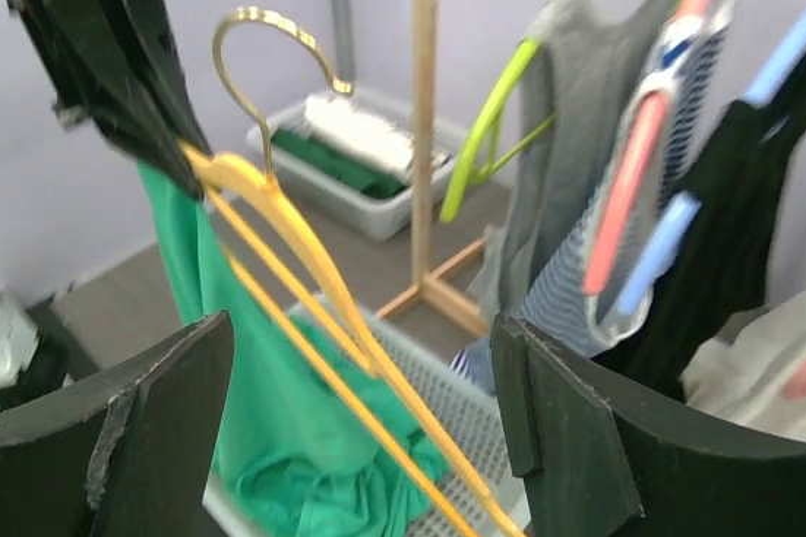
Question: Before grasping the black garment at x=720, y=174, should you move the gripper right?
Answer: yes

